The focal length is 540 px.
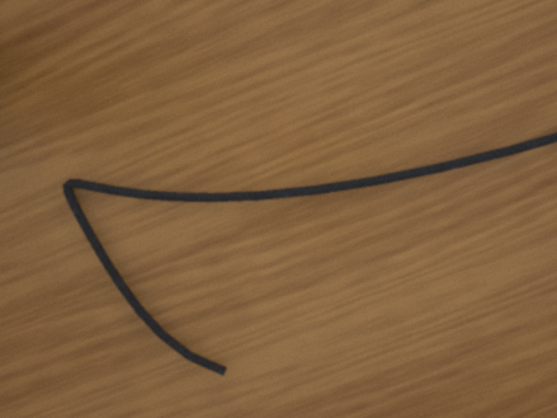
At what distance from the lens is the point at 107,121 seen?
1.079 ft

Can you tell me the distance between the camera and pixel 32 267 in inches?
13.74

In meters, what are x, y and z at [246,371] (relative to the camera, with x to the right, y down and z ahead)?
(-0.020, 0.104, 0.346)

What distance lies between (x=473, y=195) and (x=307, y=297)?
0.119m

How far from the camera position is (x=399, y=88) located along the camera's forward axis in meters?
0.308

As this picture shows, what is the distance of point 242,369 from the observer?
346 mm

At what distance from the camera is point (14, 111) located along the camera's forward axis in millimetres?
334

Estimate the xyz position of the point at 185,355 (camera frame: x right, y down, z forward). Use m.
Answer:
(-0.058, 0.092, 0.342)

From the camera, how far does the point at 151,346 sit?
350 mm

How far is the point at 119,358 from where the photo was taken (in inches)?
13.91

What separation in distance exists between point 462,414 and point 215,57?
27.0 centimetres

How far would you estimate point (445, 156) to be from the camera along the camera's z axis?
0.312 metres

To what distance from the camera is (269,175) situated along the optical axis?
1.063 feet

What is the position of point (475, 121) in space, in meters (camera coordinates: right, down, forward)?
(0.115, -0.051, 0.307)

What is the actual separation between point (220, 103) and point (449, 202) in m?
0.149
